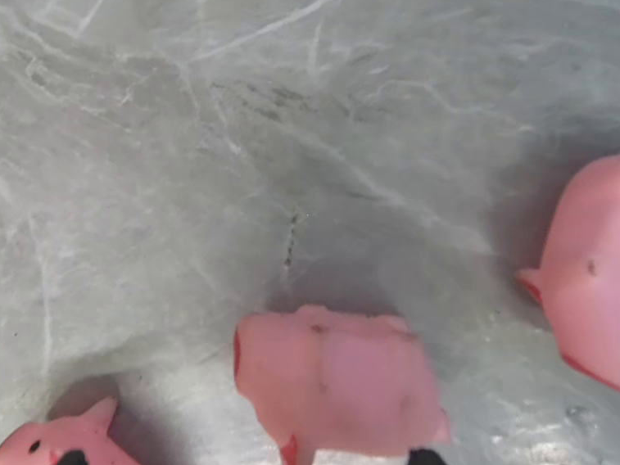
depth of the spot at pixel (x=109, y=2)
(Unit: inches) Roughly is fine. Approximately 6 in
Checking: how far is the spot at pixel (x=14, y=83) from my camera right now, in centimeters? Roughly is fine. Approximately 15 cm
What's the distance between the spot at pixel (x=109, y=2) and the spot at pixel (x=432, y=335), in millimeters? Approximately 120 mm
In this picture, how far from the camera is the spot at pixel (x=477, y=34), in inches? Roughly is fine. Approximately 6 in
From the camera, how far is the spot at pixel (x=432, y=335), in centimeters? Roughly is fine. Approximately 15 cm
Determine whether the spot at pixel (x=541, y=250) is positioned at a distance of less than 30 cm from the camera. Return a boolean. True
